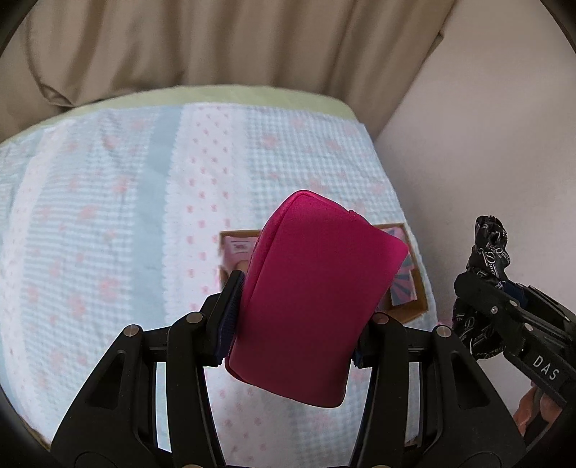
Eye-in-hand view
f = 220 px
From the camera's point of view, is the magenta zippered fabric pouch at [313, 299] more than 70 mm away? (Y/N)
Y
From the camera's point of view, is the spot at pixel [348, 309] more than 42 mm away? (Y/N)
Y
From the camera's point of view, is the spot at pixel [298, 291] more than 40 mm away? (Y/N)
Y
From the camera's point of view, is the spot at pixel [386, 283] more than 50 mm away? (Y/N)
Y
From the camera's point of view, is the spot at pixel [333, 153] more than 1000 mm away? (Y/N)
N
From the camera's point of view, is the spot at pixel [459, 241] more than 370 mm away? (Y/N)
Y
